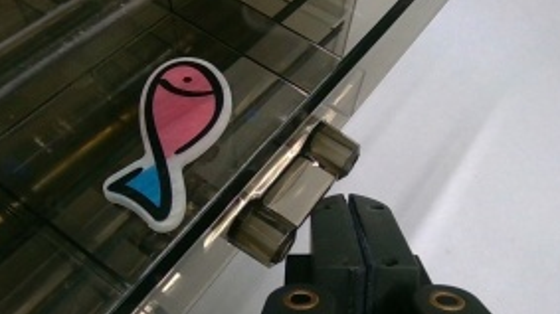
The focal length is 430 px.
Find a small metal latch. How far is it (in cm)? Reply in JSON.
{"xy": [315, 158], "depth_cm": 10.2}
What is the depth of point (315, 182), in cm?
10.0
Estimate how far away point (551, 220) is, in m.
0.203
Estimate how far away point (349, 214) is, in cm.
10.5
